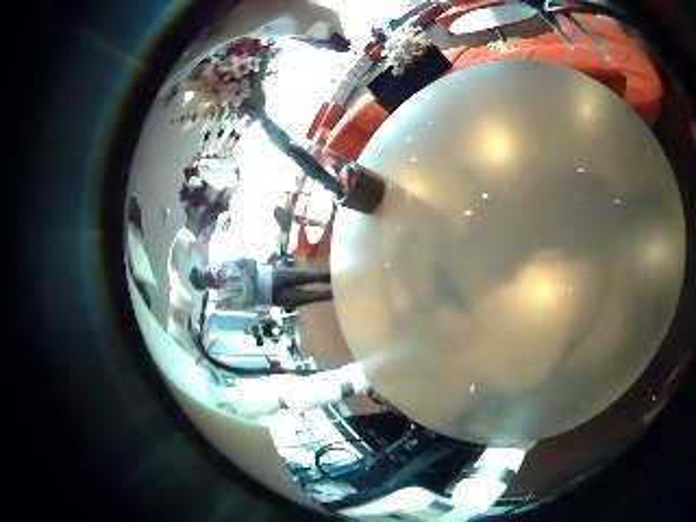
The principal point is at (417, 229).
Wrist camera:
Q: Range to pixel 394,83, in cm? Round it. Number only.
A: 53
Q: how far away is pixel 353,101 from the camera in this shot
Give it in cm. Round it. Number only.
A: 341
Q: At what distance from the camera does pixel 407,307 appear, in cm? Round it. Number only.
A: 31
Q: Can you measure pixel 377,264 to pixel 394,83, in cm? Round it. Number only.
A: 71
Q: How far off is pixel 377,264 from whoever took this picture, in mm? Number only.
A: 389
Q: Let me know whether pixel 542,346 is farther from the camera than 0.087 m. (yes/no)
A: yes
